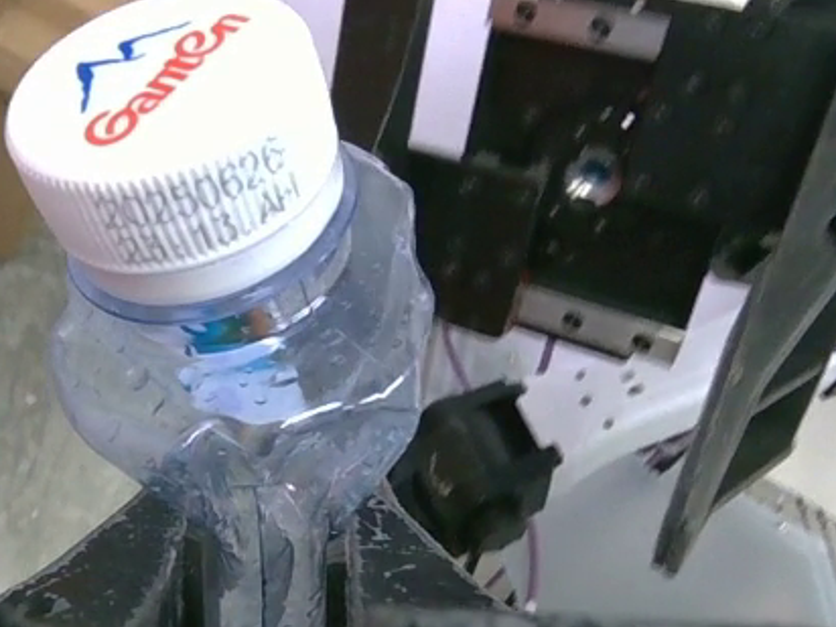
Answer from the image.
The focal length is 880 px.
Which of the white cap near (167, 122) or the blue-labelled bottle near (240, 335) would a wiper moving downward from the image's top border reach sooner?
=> the white cap
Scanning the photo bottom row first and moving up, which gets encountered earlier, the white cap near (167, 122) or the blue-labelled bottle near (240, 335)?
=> the blue-labelled bottle
